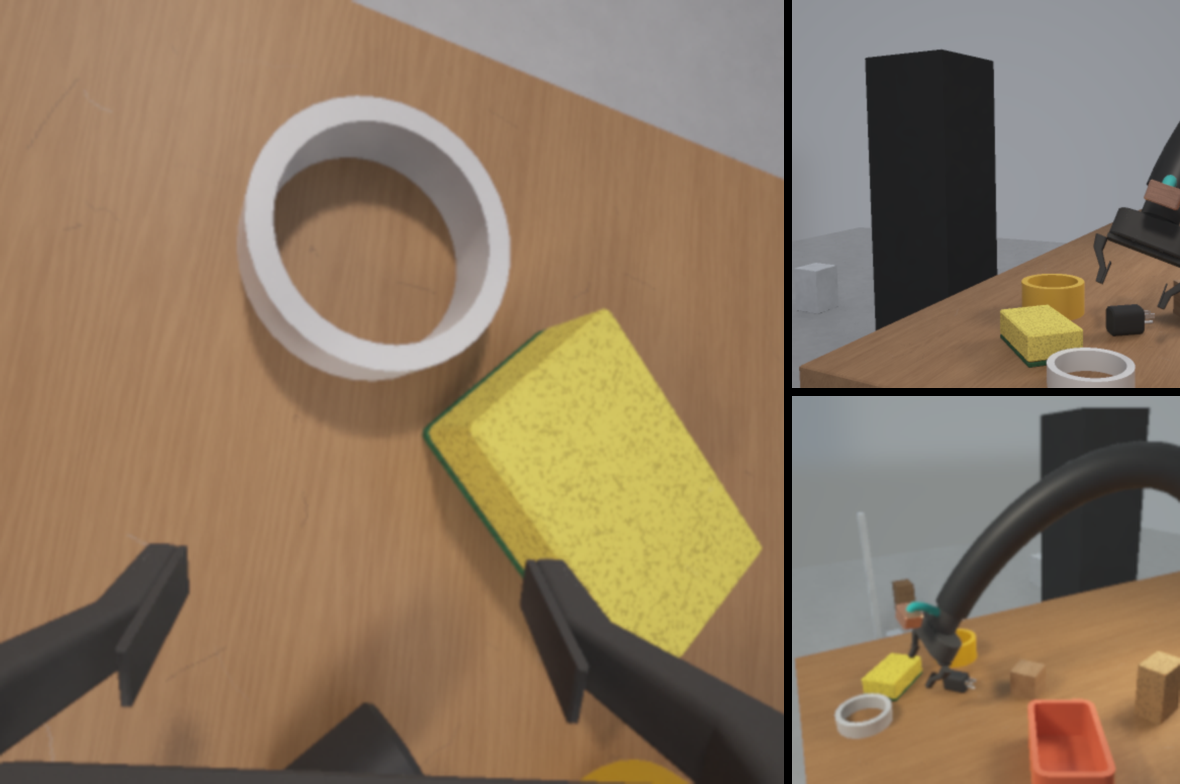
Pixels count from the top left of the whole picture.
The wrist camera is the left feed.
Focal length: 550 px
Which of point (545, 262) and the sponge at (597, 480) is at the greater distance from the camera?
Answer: Point (545, 262) is more distant.
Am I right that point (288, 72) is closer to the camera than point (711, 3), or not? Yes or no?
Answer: Yes
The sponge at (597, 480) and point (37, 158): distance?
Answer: Close to 8.0 inches.
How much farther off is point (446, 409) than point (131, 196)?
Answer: The gap is 1.3 inches.
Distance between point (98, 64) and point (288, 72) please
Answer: About 2.5 inches, straight-line.
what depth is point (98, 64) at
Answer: 6.9 inches.
